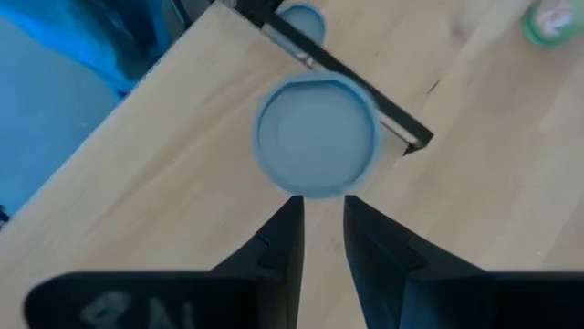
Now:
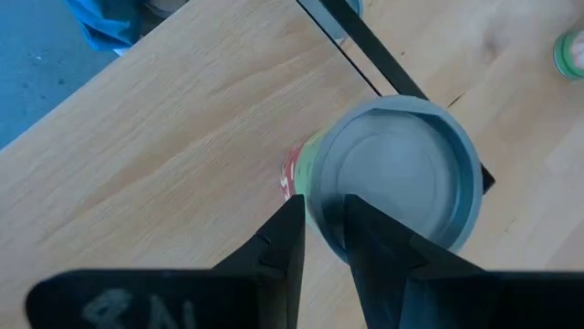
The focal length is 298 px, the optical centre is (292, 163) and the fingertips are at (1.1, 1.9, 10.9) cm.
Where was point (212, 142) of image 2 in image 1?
[208, 139]
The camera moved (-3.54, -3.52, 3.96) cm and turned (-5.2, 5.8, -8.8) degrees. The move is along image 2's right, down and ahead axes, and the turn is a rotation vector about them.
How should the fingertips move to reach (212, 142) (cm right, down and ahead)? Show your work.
Same point in image 1: (208, 139)
Lens distortion: small
With the camera's turn undone = (208, 139) rotated by (5.2, -5.8, 8.8) degrees = (180, 95)
Shift in y = 95 - 142 = -47 px
Pixels from centre = 95 - 163 = -68 px
Depth = (focal length * move down - pixels from centre * move ahead) / shift = (298 * (-3.52) - (-68) * 3.96) / (-47) = (-1048.96 - (-269.28)) / (-47) = -779.68 / (-47) = 16.6 cm
Right of the camera = (x - centre x) * depth / focal length = (212 - 292) * 16.6 / 298 = -4.5 cm
Down from the camera = (y - centre y) * depth / focal length = (142 - 163) * 16.6 / 298 = -1.2 cm
Offset = (right, down, depth) - fingertips = (-4.5, -1.2, 16.6) - (1.1, 1.9, 10.9) = (-5.6, -3.1, 5.7) cm
Is that point where the fingertips would close? no
